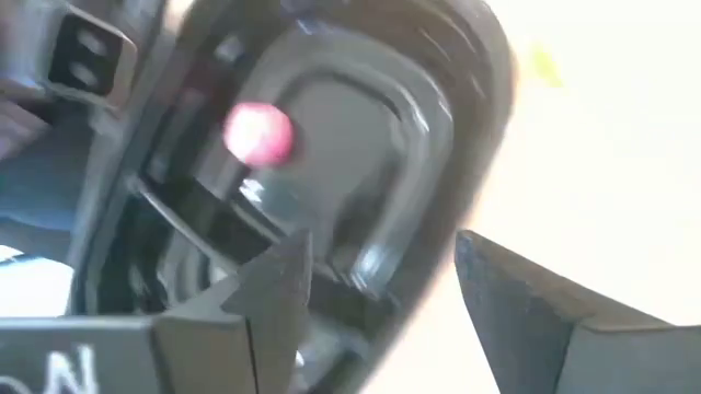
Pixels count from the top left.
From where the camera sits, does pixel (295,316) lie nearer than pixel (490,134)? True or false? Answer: true
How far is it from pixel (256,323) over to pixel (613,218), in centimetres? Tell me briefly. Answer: Pixel (613,218) lies at a distance from pixel (256,323) of about 16.0 cm.
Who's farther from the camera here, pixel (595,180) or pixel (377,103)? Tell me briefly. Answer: Comparing pixel (377,103) and pixel (595,180), the more distant object is pixel (377,103).
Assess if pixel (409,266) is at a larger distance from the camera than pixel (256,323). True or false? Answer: true
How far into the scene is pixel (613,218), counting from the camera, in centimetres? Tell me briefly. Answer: Measured from the camera, pixel (613,218) is 15.4 cm away.
